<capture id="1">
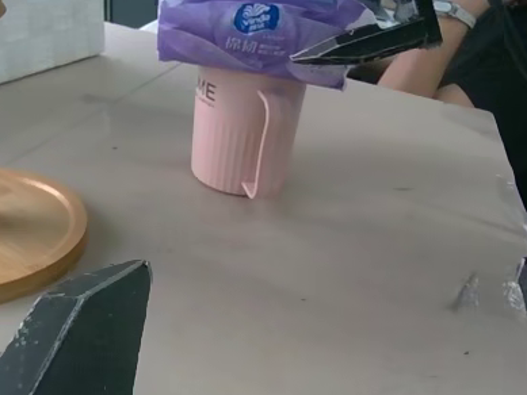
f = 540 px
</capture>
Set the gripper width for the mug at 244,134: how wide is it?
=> 2.9 in.
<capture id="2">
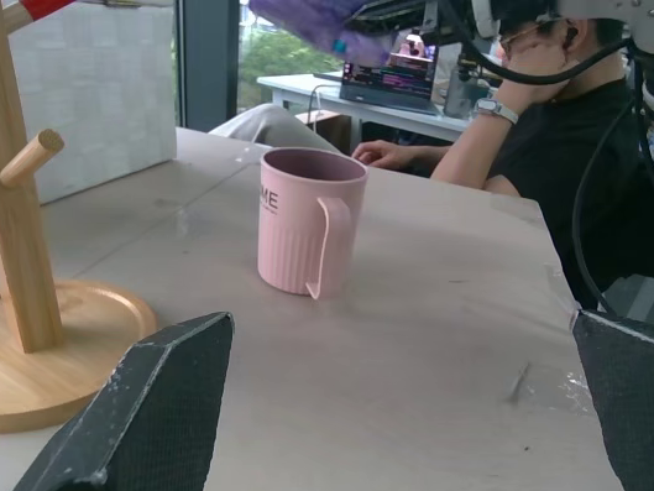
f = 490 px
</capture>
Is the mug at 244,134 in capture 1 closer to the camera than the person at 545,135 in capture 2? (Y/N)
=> Y.
